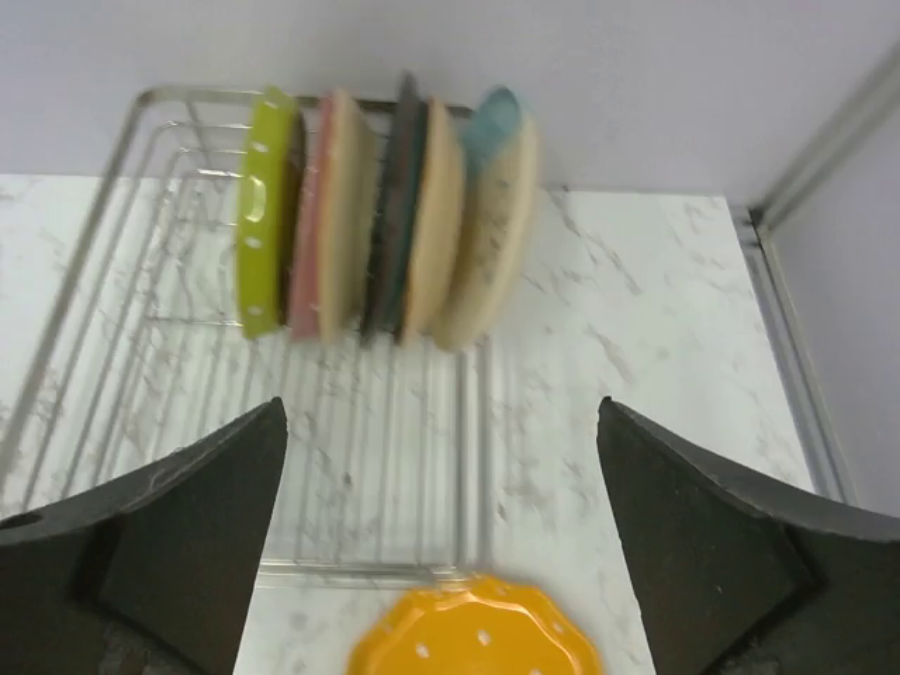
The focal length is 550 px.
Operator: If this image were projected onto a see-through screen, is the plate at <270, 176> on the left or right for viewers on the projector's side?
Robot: left
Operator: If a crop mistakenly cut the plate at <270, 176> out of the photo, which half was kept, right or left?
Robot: right
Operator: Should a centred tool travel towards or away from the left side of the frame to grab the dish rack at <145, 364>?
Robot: towards
